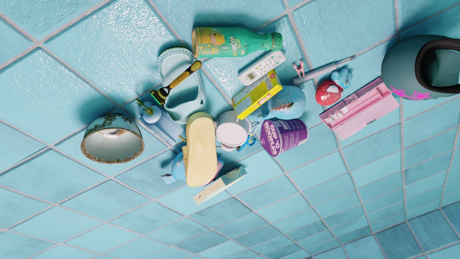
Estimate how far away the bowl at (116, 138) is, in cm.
89.6
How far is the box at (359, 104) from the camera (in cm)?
113.2
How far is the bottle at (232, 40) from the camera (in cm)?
76.7
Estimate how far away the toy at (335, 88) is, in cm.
99.1
